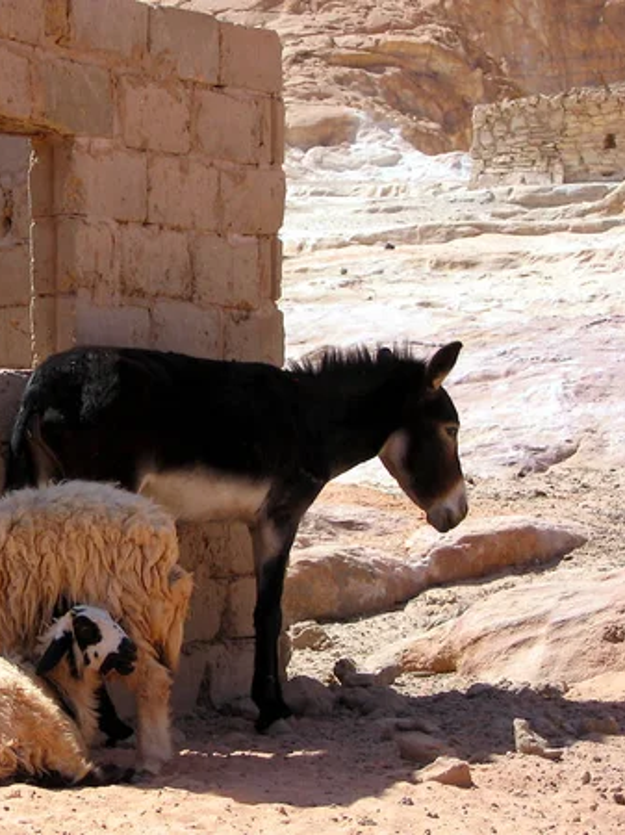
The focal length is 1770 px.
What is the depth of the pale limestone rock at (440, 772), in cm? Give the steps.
Endpoints: (415, 773), (473, 782)
Actual size ≈ 22.3 cm
Size in pixels = √((473 - 415)² + (782 - 773)²) = 59 px
Distance = focal length × actual size / size in pixels = 1770 × 22.3 / 59 = 669.0 cm
